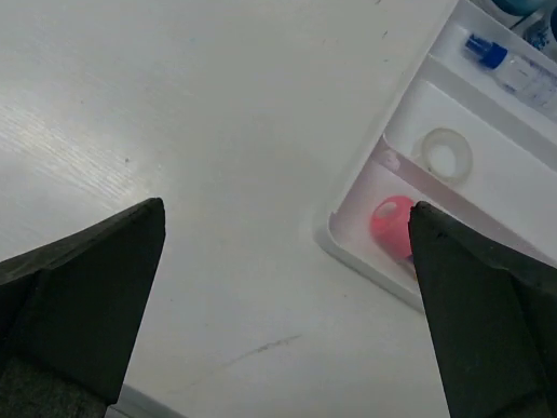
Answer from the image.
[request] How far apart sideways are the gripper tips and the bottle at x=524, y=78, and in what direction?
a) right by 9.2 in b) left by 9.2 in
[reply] a) right by 9.2 in
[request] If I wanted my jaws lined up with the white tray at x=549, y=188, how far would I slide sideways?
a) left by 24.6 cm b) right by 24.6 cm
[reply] b) right by 24.6 cm
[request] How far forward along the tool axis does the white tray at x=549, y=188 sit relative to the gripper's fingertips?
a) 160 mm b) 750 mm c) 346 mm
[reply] a) 160 mm
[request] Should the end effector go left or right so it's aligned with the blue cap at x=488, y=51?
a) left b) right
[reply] b) right
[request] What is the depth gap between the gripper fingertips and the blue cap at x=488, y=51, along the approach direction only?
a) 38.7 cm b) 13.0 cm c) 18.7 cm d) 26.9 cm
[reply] d) 26.9 cm
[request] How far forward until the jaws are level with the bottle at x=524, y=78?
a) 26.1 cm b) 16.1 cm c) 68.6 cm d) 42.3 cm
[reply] a) 26.1 cm
